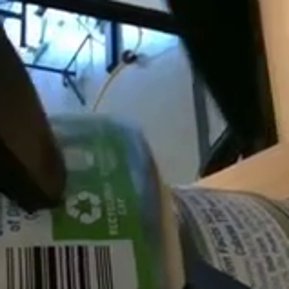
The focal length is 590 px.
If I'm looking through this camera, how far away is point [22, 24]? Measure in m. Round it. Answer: 3.6
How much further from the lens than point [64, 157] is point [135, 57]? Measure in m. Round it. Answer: 2.5
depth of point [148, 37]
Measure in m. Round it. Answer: 2.6
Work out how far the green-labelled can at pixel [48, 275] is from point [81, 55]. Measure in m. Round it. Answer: 3.1
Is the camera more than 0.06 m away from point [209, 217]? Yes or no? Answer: Yes
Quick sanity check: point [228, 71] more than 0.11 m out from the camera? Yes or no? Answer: No
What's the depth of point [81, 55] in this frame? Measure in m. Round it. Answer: 3.1
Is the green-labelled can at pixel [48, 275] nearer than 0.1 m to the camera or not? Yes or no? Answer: Yes
